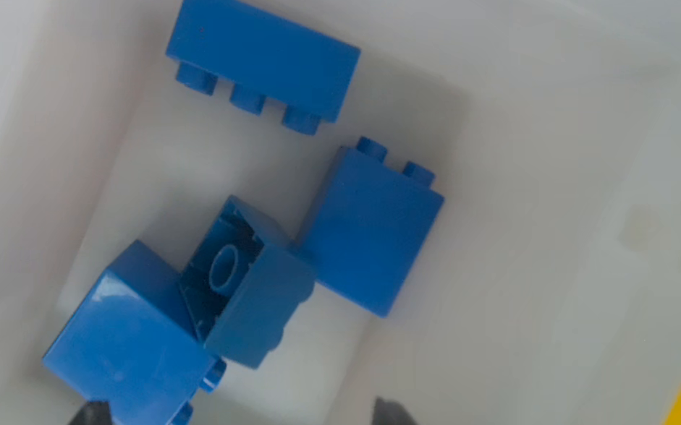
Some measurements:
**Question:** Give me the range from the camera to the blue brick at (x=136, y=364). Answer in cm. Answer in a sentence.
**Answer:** Looking through the camera, the blue brick at (x=136, y=364) is about 12.9 cm away.

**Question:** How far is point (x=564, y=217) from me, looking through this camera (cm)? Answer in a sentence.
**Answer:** Seen from the camera, point (x=564, y=217) lies at a depth of 10.1 cm.

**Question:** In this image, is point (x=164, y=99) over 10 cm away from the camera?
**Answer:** Yes

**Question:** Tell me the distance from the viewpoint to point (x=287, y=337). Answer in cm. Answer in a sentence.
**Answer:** The depth of point (x=287, y=337) is 16.8 cm.

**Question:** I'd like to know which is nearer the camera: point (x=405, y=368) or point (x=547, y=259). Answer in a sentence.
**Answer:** Checking point (x=405, y=368) against point (x=547, y=259), the one with less depth is point (x=547, y=259).

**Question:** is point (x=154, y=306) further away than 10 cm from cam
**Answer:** Yes

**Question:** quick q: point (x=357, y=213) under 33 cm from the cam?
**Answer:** Yes

